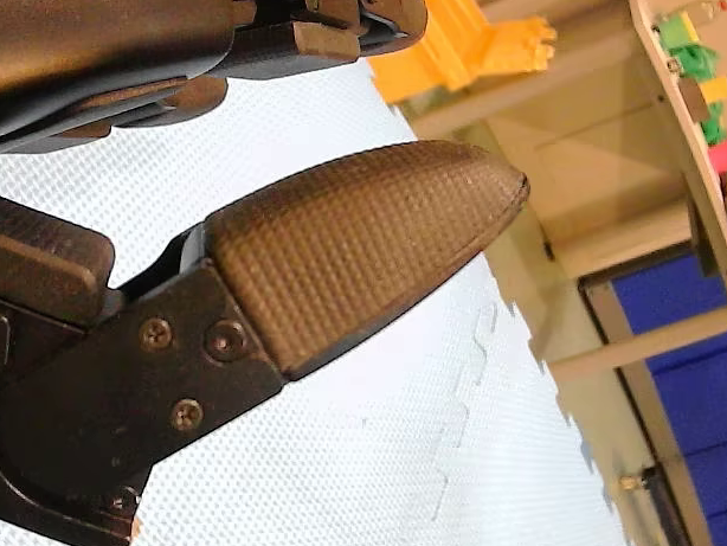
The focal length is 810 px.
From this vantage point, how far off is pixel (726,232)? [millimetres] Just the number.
1508

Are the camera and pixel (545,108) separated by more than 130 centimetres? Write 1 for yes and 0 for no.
1

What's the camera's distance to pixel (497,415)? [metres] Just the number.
0.498

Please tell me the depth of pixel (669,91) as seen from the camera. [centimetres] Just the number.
142.2

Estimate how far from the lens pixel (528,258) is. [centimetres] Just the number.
221.8

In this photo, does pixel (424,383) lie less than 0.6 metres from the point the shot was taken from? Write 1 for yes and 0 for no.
1

